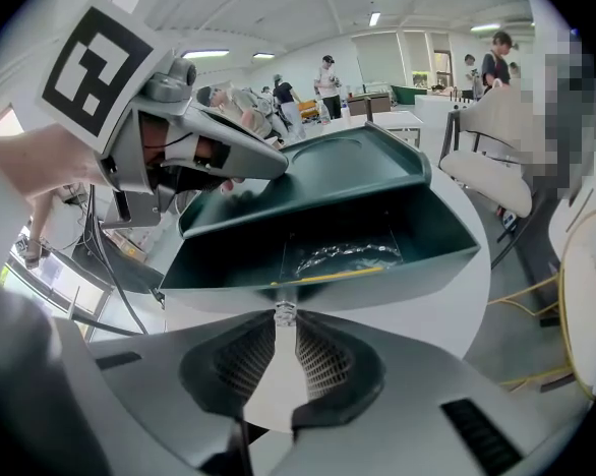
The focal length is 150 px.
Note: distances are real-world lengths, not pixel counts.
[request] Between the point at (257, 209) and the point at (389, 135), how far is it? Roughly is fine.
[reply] 148 millimetres.
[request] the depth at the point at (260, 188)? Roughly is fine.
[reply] 149 millimetres.
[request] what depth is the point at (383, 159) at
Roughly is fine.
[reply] 115 millimetres.
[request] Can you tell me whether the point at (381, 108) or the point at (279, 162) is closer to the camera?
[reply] The point at (279, 162).
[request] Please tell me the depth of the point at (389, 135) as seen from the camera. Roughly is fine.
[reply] 125 millimetres.
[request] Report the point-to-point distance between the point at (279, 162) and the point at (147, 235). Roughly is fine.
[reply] 3336 millimetres.
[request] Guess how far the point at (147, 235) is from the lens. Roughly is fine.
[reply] 2076 millimetres.
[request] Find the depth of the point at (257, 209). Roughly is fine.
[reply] 129 millimetres.
